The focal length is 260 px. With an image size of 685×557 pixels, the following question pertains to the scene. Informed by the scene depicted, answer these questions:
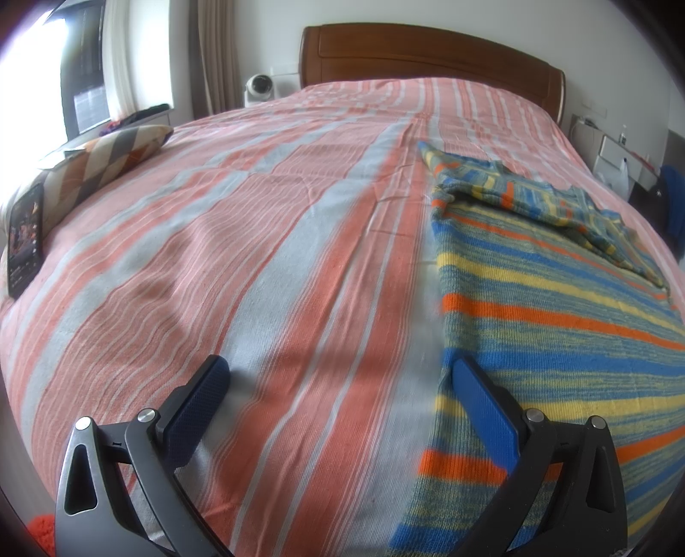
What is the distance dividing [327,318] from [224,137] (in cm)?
42.5

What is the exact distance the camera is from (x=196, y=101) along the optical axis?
4.923 ft

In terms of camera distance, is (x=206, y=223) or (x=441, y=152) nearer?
(x=206, y=223)

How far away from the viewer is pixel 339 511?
0.061 metres

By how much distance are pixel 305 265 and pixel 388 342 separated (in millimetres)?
62

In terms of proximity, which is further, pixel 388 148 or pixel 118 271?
pixel 388 148

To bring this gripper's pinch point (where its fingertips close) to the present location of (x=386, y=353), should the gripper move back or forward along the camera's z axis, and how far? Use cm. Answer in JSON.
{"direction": "back", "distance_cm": 2.8}

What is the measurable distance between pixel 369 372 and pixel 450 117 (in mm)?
1032

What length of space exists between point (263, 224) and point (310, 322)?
0.288ft

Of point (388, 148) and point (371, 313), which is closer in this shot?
point (371, 313)

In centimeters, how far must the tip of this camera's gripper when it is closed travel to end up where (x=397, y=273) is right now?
5.1

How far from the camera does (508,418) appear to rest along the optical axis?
5.8 centimetres

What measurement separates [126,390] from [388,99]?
1.427m

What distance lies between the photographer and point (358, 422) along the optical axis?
0.083 m

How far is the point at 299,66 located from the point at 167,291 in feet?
6.625

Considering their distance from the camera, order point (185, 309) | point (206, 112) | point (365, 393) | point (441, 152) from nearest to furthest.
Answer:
point (365, 393) → point (185, 309) → point (441, 152) → point (206, 112)

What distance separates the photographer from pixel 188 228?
0.551 feet

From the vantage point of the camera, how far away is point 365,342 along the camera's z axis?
107 mm

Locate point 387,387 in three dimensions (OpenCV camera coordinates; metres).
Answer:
(0.017, 0.038, 0.093)

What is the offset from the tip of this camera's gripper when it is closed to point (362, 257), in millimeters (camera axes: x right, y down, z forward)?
(13, -50, 15)

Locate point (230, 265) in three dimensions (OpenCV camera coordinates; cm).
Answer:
(-6.2, -1.1, 14.0)

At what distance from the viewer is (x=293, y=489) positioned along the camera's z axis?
66 millimetres

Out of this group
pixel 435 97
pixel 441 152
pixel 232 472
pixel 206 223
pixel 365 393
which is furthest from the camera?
pixel 435 97

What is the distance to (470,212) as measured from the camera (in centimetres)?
18.6

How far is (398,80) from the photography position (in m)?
1.197

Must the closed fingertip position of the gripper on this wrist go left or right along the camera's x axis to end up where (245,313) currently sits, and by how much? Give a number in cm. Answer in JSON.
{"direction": "left", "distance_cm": 4.4}

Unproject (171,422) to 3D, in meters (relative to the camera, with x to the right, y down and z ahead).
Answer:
(-0.049, 0.040, 0.058)
